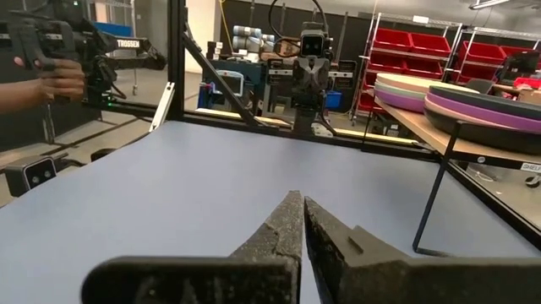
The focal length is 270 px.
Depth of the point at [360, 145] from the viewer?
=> Roughly 727 mm.
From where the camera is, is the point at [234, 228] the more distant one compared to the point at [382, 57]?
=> No.
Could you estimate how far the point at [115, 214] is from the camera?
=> Roughly 353 mm.
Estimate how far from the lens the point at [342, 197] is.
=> Roughly 479 mm.
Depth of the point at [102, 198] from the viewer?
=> Roughly 381 mm.
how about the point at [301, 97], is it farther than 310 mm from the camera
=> Yes.
